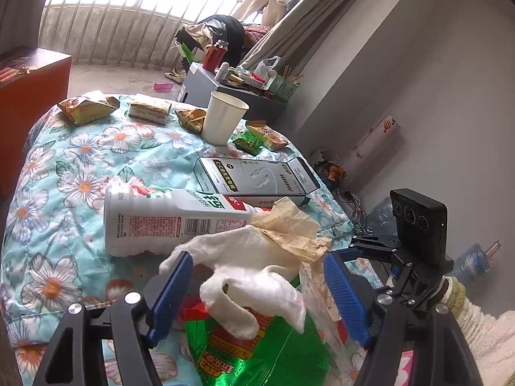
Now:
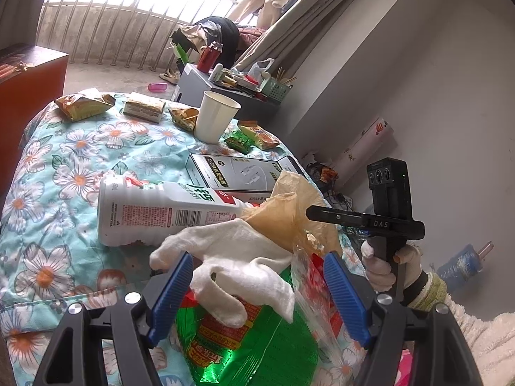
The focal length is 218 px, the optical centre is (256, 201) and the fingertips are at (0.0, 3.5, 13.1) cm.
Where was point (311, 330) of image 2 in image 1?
[322, 338]
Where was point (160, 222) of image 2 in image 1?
[168, 232]
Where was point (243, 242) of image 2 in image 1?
[255, 250]
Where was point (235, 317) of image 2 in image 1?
[247, 329]
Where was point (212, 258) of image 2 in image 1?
[223, 267]
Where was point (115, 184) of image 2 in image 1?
[121, 194]
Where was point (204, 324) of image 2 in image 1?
[215, 333]
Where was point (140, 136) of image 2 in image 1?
[146, 139]
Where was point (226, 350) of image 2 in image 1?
[237, 360]
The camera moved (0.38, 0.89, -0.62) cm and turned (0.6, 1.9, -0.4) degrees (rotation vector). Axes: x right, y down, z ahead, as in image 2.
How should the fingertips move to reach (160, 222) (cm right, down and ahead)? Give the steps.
In image 1: (168, 232)
Lens distortion: small
Corrected for the turn = (168, 232) rotated by (-0.6, -1.9, 0.4) degrees = (159, 234)
Parallax in y = 234 - 222 = 12 px
Pixels from centre = 234 - 201 = 33 px
Depth = (focal length * move down - pixels from centre * move ahead) / parallax = (218 * 0.89 - 33 * (-0.62)) / 12 = (194.02 - (-20.46)) / 12 = 214.48 / 12 = 17.9 cm
Right of the camera: about -8.4 cm
Down from the camera: about 1.9 cm
Offset = (right, down, depth) - fingertips = (-8.4, 1.9, 17.9) - (0.0, 3.5, 13.1) = (-8.4, -1.6, 4.8) cm
Between the fingers? no
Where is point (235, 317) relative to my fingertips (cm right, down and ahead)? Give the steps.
In image 1: (247, 329)
Lens distortion: too large to triangulate
Estimated depth: about 14.1 cm
Right of the camera: about -1.5 cm
Down from the camera: about 8.4 cm
Offset = (right, down, depth) - fingertips = (-1.5, 8.4, 14.1) - (0.0, 3.5, 13.1) = (-1.5, 4.9, 1.0) cm
Between the fingers? no
